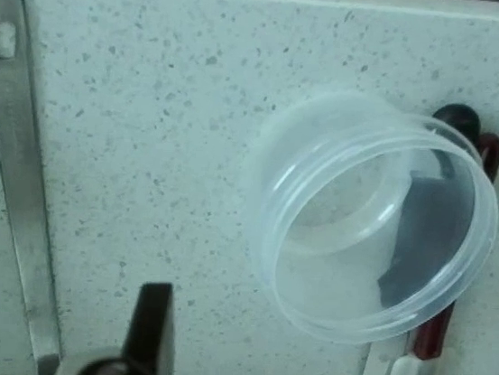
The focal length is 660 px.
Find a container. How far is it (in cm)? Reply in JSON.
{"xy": [372, 220], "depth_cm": 37.7}
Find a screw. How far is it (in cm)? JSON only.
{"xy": [115, 369], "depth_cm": 11.5}
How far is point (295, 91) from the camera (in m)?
0.33
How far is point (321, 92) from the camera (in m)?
0.33
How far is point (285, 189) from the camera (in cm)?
28.0
